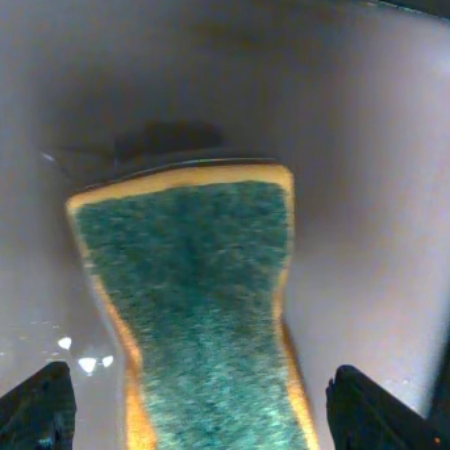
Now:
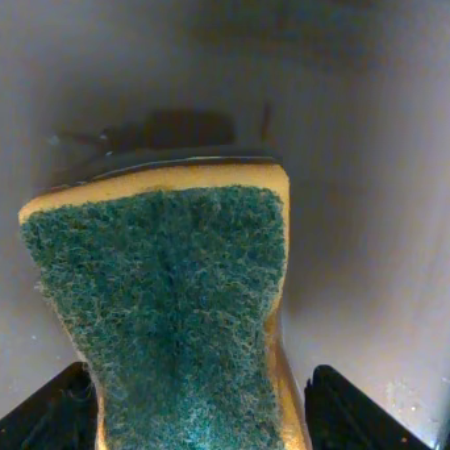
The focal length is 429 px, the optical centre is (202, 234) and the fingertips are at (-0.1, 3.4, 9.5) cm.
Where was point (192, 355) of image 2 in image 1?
[213, 325]
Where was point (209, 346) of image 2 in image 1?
[228, 316]
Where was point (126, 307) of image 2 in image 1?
[159, 283]
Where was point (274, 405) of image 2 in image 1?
[282, 365]
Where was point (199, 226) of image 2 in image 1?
[218, 215]
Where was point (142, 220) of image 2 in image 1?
[172, 210]
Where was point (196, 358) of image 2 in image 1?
[216, 327]
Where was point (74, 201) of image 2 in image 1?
[116, 195]
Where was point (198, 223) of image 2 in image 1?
[217, 212]
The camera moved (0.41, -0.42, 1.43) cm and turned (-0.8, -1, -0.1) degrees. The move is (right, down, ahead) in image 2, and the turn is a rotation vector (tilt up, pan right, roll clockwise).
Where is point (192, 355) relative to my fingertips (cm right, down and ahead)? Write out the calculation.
Match in image 1: (213, 325)
Lens distortion: small
Without the rotation = (213, 325) rotated by (0.8, 1, 0.1) degrees = (220, 319)
Parallax in y = 319 - 355 = -36 px
Pixels from centre = 319 - 234 = 85 px
Depth = (focal length · move down - pixels from centre · move ahead) / parallax = (429 · (-0.42) - 85 · 1.43) / (-36) = (-180.18 - 121.55) / (-36) = -301.73 / (-36) = 8.4 cm
Right of the camera = (x - centre x) · depth / focal length = (192 - 202) · 8.4 / 429 = -0.2 cm
Down from the camera = (y - centre y) · depth / focal length = (355 - 234) · 8.4 / 429 = 2.4 cm
Offset = (right, down, depth) - fingertips = (-0.2, 2.4, 8.4) - (-0.1, 3.4, 9.5) = (-0.1, -1.0, -1.1) cm
Between the fingers? maybe
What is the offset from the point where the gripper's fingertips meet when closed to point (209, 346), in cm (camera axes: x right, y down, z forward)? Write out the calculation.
Match in image 1: (228, 316)
Lens distortion: small
Without the rotation = (228, 316) rotated by (0.8, 1, 0.1) degrees = (235, 310)
Parallax in y = 310 - 346 = -36 px
Pixels from centre = 310 - 234 = 76 px
Depth = (focal length · move down - pixels from centre · move ahead) / parallax = (429 · (-0.42) - 76 · 1.43) / (-36) = (-180.18 - 108.68) / (-36) = -288.86 / (-36) = 8.0 cm
Right of the camera = (x - centre x) · depth / focal length = (209 - 202) · 8.0 / 429 = 0.1 cm
Down from the camera = (y - centre y) · depth / focal length = (346 - 234) · 8.0 / 429 = 2.1 cm
Offset = (right, down, depth) - fingertips = (0.1, 2.1, 8.0) - (-0.1, 3.4, 9.5) = (0.2, -1.3, -1.5) cm
Between the fingers? no
